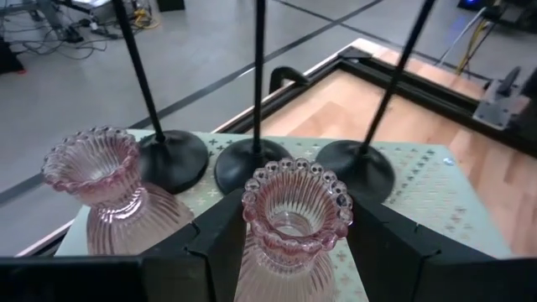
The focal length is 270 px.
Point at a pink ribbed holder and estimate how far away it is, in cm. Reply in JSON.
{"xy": [297, 201], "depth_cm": 10.4}
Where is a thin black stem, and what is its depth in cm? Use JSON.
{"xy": [122, 16], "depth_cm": 14.5}
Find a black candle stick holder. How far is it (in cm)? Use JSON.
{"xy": [358, 164], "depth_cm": 21.7}
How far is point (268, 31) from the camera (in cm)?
267.1
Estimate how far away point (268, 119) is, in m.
0.479
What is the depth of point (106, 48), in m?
2.317
